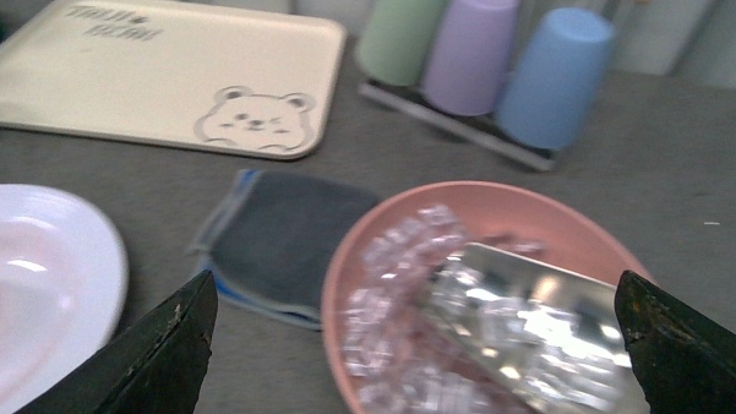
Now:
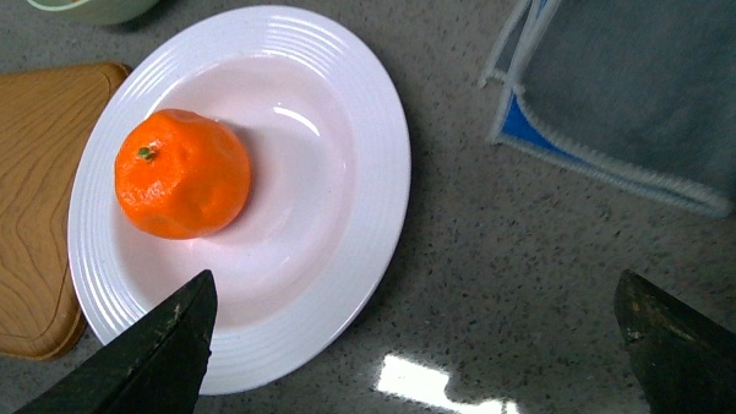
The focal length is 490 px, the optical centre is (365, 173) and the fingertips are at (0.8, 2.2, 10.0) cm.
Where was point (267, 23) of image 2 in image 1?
[20, 197]
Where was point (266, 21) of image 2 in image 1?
[19, 195]
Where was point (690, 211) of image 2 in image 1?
[309, 329]
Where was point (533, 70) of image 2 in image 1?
[222, 243]
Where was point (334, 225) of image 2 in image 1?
[44, 353]
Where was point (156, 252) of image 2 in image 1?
out of view
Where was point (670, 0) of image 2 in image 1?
[303, 209]
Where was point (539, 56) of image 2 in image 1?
[227, 235]
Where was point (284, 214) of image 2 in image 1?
[1, 348]
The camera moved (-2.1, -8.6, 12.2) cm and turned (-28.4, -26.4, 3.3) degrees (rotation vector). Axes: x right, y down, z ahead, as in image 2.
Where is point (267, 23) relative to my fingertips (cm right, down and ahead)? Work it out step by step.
Match in image 1: (20, 197)
Lens distortion: small
Without the rotation = (20, 197) rotated by (28.4, 26.4, -3.3) degrees = (272, -33)
Disparity in y = -33 - 23 = -56 px
Pixels from centre = -33 - 173 = -206 px
Depth = (focal length * move down - pixels from centre * move ahead) / disparity = (490 * (-8.6) - (-206) * 12.2) / (-56) = (-4214 - (-2513.2)) / (-56) = -1700.8 / (-56) = 30.4 cm
Right of the camera = (x - centre x) * depth / focal length = (267 - 365) * 30.4 / 490 = -6.1 cm
Down from the camera = (y - centre y) * depth / focal length = (23 - 173) * 30.4 / 490 = -9.3 cm
Offset = (right, down, depth) - fingertips = (-6.1, -9.3, 30.4) - (0.8, 2.2, 10.0) = (-6.9, -11.5, 20.4) cm
Between the fingers? no
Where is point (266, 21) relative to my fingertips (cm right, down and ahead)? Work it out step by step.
Match in image 1: (19, 195)
Lens distortion: small
Without the rotation = (19, 195) rotated by (28.4, 26.4, -3.3) degrees = (271, -35)
Disparity in y = -35 - 21 = -56 px
Pixels from centre = -35 - 173 = -208 px
Depth = (focal length * move down - pixels from centre * move ahead) / disparity = (490 * (-8.6) - (-208) * 12.2) / (-56) = (-4214 - (-2537.6)) / (-56) = -1676.4 / (-56) = 29.9 cm
Right of the camera = (x - centre x) * depth / focal length = (266 - 365) * 29.9 / 490 = -6.0 cm
Down from the camera = (y - centre y) * depth / focal length = (21 - 173) * 29.9 / 490 = -9.3 cm
Offset = (right, down, depth) - fingertips = (-6.0, -9.3, 29.9) - (0.8, 2.2, 10.0) = (-6.8, -11.5, 19.9) cm
Between the fingers? no
